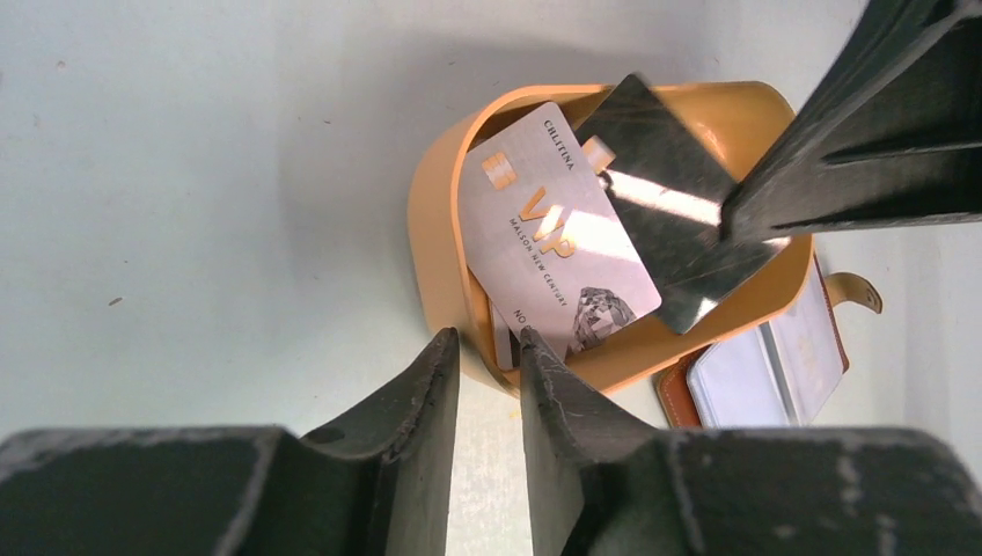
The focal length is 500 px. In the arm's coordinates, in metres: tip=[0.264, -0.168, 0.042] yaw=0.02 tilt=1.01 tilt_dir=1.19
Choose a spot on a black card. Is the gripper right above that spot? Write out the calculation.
Black card: pixel (669, 185)
Spot straight below the gripper: (436, 330)
Gap right in the image ≈ 0.064 m
Gap up in the image ≈ 0.050 m
Image right, in the arm's axes = (cos(yaw), sin(yaw)) = (cos(0.02), sin(0.02)) = (1.000, 0.020)
Image up, in the arm's axes = (-sin(yaw), cos(yaw)) = (-0.020, 1.000)
Move = gap right · image right + gap up · image up = 0.064 · (1.000, 0.020) + 0.050 · (-0.020, 1.000) = (0.063, 0.051) m
Goal = tip + move = (0.264, -0.168) + (0.063, 0.051) = (0.327, -0.117) m
Distance to move = √(0.063² + 0.051²) = 0.081 m
Lined up (within 0.02 m)? 0.081 ≥ 0.02, so no
